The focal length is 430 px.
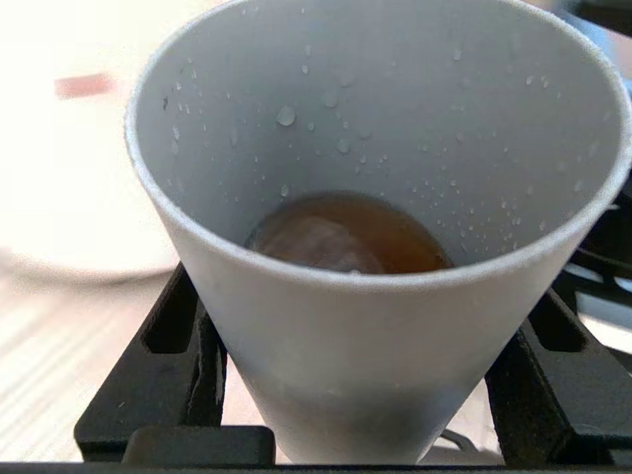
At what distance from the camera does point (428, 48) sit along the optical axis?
97 mm

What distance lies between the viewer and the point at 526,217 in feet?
0.292

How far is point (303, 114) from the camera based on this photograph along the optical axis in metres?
0.111

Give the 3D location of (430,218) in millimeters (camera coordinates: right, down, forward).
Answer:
(32, -5, 121)

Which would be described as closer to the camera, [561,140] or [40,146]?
[561,140]

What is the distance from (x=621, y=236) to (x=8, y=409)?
1.529ft

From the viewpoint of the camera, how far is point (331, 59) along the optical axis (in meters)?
0.103

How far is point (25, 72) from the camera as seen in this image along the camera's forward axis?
14.9 cm

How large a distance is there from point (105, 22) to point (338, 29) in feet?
0.285

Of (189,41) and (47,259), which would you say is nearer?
(189,41)

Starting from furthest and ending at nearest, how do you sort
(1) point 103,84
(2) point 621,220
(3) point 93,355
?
(2) point 621,220, (3) point 93,355, (1) point 103,84

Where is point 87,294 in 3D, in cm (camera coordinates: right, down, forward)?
(-13.5, 3.4, 24.9)

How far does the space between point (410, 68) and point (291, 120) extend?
0.104 ft

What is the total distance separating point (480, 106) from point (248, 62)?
52mm

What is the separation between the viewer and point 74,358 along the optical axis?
8.87 inches

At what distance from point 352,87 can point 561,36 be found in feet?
0.156

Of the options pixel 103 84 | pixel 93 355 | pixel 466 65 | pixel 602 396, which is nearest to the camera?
pixel 602 396

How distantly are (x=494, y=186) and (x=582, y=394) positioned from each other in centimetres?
4.7

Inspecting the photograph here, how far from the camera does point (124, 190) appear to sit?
0.197 meters

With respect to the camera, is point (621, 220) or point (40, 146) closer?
point (40, 146)

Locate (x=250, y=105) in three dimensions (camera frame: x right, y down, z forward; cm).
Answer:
(-1.5, -3.1, 10.0)

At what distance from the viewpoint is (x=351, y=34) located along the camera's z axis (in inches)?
3.90

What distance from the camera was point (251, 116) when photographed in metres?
0.102
